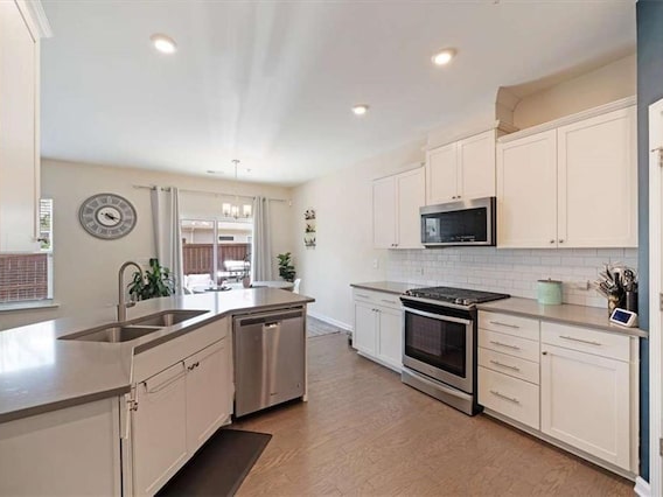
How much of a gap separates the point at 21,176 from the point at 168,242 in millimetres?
4712

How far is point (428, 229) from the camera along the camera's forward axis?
3415 millimetres

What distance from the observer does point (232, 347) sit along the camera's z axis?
8.32ft

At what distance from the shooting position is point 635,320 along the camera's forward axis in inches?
73.0

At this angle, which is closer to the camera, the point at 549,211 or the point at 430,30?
the point at 430,30

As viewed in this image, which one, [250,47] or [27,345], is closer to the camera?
[27,345]

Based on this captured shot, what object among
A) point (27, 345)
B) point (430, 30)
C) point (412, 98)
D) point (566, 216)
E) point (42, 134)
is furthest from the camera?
point (42, 134)

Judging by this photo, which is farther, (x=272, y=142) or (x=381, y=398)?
(x=272, y=142)

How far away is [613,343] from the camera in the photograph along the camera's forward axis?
190 cm

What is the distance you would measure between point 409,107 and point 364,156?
5.86 feet

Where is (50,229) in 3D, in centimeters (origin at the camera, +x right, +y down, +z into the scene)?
(-428, -30, 489)

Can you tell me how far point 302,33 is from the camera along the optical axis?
2034 mm

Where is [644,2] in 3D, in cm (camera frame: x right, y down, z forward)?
(176, -138, 174)

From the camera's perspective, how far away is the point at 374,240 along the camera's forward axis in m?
4.35

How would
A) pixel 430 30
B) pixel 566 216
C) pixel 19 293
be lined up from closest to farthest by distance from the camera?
1. pixel 430 30
2. pixel 566 216
3. pixel 19 293

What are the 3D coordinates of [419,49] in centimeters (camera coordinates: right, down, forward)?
(62, -139, 220)

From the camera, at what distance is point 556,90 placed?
2734mm

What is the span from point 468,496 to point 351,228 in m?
3.96

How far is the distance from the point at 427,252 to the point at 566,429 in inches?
87.7

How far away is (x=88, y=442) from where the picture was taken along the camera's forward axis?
3.90 ft

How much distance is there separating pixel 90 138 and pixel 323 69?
3298 mm

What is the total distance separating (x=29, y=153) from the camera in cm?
136

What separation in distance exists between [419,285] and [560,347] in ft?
6.47
